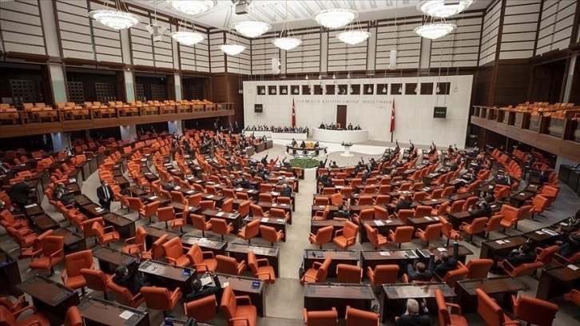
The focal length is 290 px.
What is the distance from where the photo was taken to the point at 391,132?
1037 inches

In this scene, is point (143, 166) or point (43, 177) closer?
point (43, 177)

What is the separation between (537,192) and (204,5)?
13.8 metres

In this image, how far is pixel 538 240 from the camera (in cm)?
706

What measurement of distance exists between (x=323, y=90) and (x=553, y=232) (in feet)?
75.6

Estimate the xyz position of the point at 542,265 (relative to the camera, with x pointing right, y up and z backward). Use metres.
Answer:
(5.47, -2.22, -6.30)

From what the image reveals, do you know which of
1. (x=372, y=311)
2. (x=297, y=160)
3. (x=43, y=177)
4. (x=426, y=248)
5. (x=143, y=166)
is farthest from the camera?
(x=297, y=160)

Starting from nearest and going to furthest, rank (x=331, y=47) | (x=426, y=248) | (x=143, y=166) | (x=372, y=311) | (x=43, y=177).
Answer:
1. (x=372, y=311)
2. (x=426, y=248)
3. (x=43, y=177)
4. (x=143, y=166)
5. (x=331, y=47)

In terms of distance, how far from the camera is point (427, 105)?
24734 millimetres

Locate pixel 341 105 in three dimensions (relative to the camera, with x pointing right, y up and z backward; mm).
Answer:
(4961, 5576, -28016)

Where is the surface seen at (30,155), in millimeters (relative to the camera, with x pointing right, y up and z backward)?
(-14421, 422, -16188)

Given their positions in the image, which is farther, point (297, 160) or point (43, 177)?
point (297, 160)

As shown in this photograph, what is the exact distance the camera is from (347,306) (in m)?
4.56

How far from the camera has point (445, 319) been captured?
443cm

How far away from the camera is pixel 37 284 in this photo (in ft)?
17.0

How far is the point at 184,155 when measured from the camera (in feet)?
58.3

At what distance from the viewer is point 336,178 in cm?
1344

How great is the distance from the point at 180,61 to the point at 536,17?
26897mm

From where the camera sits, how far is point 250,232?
783 centimetres

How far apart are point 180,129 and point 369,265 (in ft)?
80.9

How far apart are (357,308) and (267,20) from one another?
26.9 m

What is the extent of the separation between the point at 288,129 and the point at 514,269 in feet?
75.0

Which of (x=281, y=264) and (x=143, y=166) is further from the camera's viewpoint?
(x=143, y=166)
